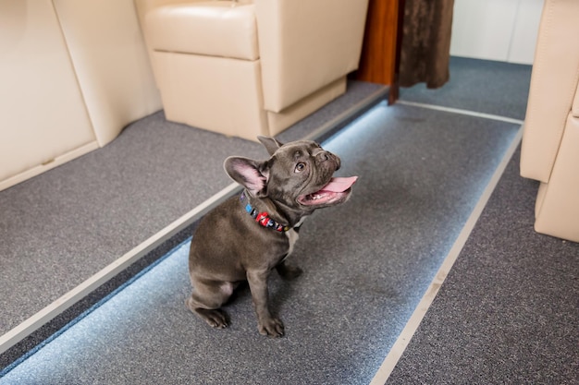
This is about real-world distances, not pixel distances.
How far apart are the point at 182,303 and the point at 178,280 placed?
0.11 m

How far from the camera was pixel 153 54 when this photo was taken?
2.09 m

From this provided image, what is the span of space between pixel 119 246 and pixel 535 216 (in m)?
1.41

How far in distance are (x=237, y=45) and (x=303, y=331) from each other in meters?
1.18

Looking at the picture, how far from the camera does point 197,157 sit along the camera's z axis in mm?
1896

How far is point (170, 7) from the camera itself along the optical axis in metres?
1.93

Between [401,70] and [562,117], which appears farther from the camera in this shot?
[401,70]

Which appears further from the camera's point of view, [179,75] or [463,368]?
[179,75]

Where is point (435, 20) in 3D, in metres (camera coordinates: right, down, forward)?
(0.76, -0.90, 2.19)

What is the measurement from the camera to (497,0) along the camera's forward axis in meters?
2.96

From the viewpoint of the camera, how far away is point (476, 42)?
10.3 ft

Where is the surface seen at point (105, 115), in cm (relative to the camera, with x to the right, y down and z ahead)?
(-89, -37, 204)

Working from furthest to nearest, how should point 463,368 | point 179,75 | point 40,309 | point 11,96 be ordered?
point 179,75, point 11,96, point 40,309, point 463,368

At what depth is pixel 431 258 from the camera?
4.59 feet

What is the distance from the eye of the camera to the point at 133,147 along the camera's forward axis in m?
2.02

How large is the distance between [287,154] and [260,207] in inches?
6.1

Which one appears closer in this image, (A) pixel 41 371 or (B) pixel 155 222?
(A) pixel 41 371

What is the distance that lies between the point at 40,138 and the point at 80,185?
314 mm

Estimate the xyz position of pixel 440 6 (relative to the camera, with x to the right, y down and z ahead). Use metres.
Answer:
(0.77, -0.94, 2.12)

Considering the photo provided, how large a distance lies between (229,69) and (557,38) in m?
1.23

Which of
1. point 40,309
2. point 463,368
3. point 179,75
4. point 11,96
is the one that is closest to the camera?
point 463,368

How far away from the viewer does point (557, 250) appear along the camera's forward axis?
51.6 inches

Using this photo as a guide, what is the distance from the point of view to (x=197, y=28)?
71.4 inches
